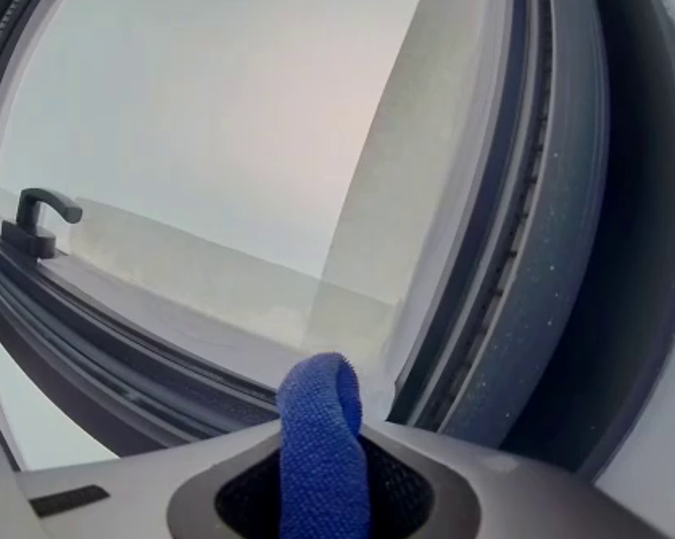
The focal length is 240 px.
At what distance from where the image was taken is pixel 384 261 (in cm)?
14.2

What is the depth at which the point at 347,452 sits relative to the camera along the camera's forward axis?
0.196 feet

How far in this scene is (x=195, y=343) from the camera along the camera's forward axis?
0.427 ft

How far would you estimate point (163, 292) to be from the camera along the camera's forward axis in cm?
16.3

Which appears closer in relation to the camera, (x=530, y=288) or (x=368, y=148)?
(x=530, y=288)

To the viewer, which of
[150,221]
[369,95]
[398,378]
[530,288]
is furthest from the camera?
[150,221]

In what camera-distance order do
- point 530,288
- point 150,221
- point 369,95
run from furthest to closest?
point 150,221 → point 369,95 → point 530,288

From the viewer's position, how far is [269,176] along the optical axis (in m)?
0.148

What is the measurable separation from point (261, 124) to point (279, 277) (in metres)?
0.101

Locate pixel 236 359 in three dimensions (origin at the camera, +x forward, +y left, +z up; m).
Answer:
(0.129, 0.060, -0.052)

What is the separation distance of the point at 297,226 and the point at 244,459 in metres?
0.125

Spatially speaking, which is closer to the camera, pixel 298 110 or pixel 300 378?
pixel 300 378

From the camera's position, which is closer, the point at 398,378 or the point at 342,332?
the point at 398,378

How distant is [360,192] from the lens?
14.3cm

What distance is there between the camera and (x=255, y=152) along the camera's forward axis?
0.484ft

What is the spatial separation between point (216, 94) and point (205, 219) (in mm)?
92

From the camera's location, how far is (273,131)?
0.477 feet

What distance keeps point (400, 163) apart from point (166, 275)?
179mm

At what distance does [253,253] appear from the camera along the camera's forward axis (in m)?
0.154

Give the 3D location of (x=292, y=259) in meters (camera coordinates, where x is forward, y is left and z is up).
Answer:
(0.152, 0.028, 0.006)

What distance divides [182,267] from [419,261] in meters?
0.162

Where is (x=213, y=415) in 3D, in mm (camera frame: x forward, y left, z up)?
(98, 62, -71)

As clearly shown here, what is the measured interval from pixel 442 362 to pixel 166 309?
6.95 inches
